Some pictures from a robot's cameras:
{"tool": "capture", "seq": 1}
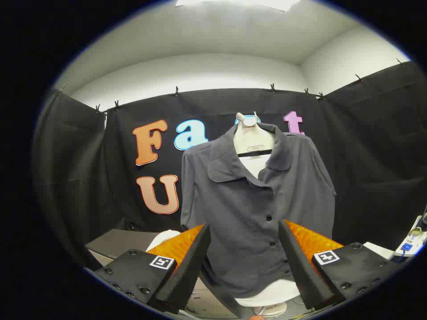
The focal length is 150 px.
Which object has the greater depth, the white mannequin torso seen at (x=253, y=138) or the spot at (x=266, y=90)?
the spot at (x=266, y=90)
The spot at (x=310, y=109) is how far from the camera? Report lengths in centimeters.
about 102 cm
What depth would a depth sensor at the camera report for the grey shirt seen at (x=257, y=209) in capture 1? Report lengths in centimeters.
about 33 cm
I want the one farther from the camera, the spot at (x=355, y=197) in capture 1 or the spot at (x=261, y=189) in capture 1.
the spot at (x=355, y=197) in capture 1
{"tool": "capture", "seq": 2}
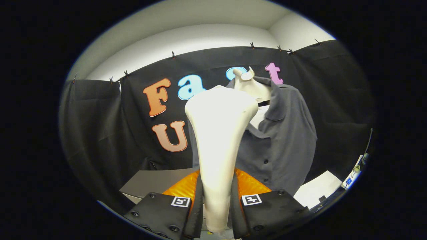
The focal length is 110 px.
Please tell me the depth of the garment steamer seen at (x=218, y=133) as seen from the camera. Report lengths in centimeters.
about 11 cm
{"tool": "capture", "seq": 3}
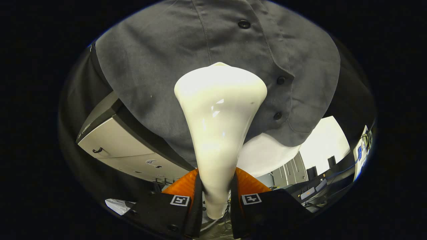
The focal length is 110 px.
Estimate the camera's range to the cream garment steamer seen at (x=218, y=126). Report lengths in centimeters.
about 10 cm
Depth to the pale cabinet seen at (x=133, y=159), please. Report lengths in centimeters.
about 25 cm
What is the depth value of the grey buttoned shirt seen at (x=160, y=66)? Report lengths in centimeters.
about 10 cm
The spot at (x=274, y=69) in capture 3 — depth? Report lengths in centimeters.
about 10 cm
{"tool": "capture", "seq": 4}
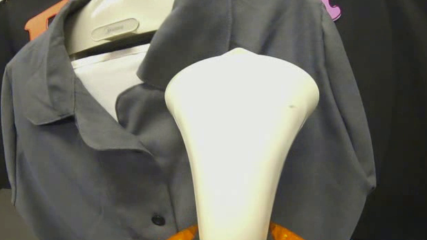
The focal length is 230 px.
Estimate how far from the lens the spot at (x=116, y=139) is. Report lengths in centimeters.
about 17 cm
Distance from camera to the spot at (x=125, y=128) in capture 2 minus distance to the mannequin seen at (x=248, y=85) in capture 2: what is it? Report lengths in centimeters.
about 53 cm
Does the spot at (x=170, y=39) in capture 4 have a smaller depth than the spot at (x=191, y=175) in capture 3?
no
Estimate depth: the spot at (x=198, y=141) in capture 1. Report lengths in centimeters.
about 105 cm
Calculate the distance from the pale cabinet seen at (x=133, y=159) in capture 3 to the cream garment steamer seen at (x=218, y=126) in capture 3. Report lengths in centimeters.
about 33 cm
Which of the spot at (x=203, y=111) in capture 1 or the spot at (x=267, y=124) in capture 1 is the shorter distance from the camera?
the spot at (x=267, y=124) in capture 1
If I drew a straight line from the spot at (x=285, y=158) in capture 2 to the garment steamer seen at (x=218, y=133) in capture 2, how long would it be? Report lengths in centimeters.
about 31 cm
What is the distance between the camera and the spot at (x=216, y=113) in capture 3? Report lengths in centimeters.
about 10 cm
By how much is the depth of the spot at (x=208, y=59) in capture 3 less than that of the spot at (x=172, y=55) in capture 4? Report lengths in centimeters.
6 cm
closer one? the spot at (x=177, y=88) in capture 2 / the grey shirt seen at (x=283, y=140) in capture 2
the grey shirt seen at (x=283, y=140) in capture 2
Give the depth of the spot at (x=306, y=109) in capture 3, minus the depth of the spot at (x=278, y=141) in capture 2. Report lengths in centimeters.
-14 cm
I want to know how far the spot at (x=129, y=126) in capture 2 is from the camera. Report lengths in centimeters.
about 89 cm
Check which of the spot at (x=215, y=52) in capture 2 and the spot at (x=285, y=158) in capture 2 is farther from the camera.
the spot at (x=215, y=52) in capture 2
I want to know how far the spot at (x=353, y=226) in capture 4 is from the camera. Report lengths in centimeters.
about 17 cm
